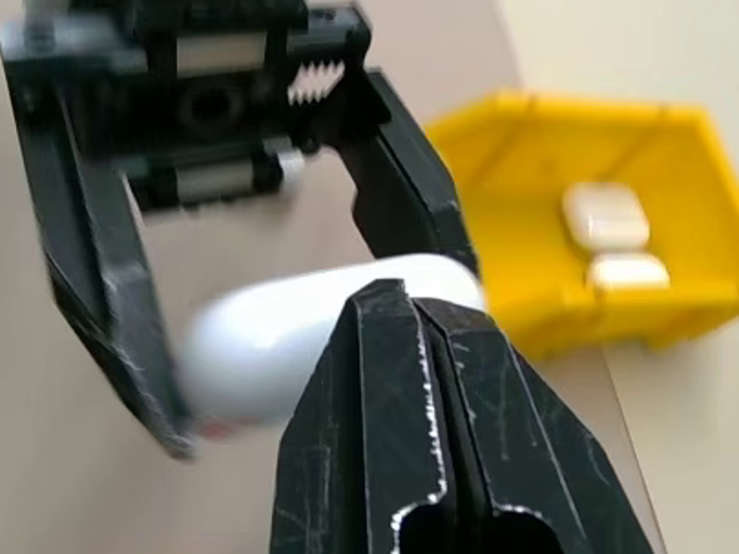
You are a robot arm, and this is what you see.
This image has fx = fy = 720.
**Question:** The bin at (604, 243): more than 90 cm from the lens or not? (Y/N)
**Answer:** N

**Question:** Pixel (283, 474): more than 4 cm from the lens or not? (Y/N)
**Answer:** Y

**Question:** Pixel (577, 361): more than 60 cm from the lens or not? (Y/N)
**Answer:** N

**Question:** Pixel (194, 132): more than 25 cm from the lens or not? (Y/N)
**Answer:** N

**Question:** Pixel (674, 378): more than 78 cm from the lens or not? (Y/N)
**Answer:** N

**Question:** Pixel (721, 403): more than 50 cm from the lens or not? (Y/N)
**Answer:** N

